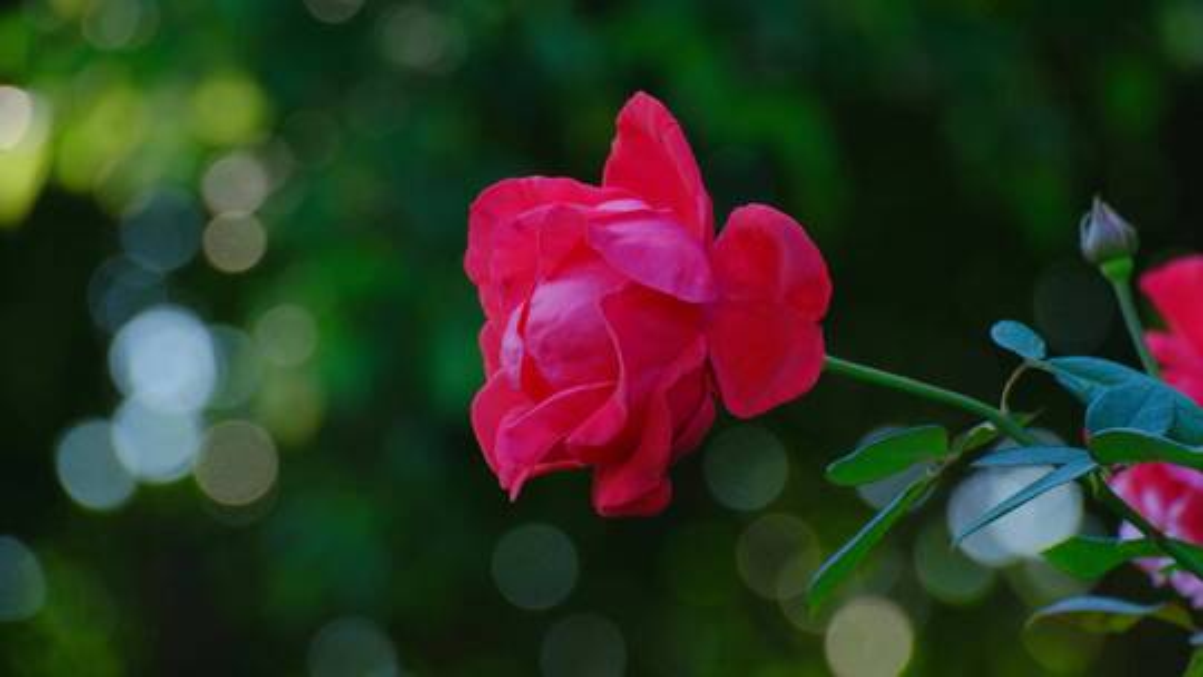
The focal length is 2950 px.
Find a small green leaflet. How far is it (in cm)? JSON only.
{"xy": [1110, 613], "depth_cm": 64.7}
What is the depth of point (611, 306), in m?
0.538
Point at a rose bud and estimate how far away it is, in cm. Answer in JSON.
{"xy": [1106, 234], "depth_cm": 65.1}
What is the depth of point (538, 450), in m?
0.525
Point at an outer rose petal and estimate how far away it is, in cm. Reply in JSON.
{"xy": [767, 310], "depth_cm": 52.5}
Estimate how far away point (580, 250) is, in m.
0.545
